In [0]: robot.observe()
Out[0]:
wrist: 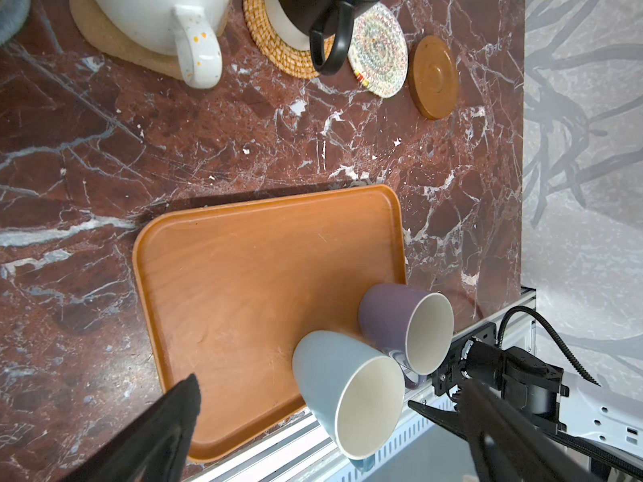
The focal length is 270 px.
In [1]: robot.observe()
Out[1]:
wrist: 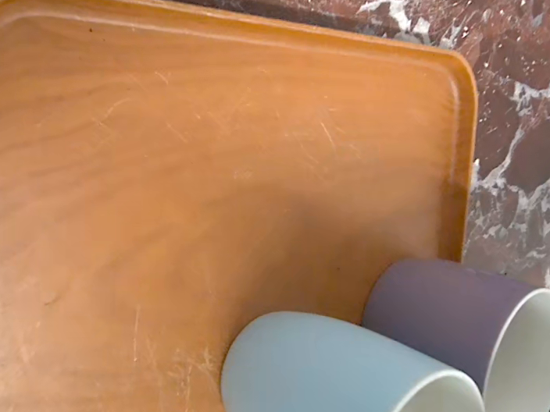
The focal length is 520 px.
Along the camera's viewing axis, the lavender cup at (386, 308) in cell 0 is 31.6 cm out.
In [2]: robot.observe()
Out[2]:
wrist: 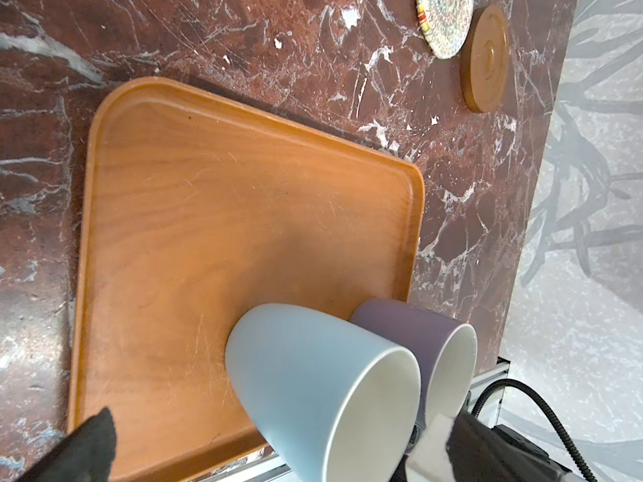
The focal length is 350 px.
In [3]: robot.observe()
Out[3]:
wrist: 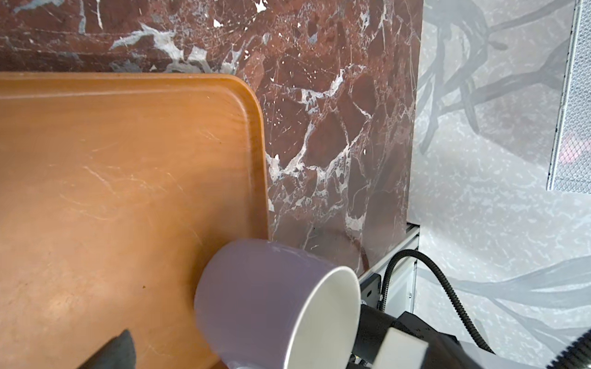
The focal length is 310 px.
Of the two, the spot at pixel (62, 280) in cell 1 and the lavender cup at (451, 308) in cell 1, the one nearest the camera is the spot at pixel (62, 280) in cell 1.
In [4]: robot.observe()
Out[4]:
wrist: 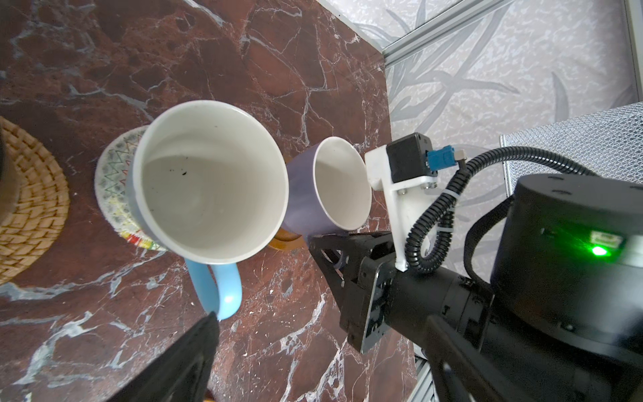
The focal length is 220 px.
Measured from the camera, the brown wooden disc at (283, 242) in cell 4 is 27.3 cm away.
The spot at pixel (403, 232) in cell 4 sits 16.6 cm from the camera.
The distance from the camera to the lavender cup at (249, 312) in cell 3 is 18.3 cm.
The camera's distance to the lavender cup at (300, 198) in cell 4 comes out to 20.7 cm.
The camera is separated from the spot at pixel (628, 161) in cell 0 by 51.0 cm.
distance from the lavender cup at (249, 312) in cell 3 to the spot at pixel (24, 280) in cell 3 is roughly 11.6 cm
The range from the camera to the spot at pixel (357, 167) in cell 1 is 30.8 cm.
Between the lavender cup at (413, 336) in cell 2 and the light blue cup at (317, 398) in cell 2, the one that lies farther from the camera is the lavender cup.
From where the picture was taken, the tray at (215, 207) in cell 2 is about 20.9 cm away.
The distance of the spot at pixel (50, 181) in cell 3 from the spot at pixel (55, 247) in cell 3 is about 3.3 cm.
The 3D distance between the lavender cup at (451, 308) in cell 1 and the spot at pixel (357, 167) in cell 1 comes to 8.9 cm.
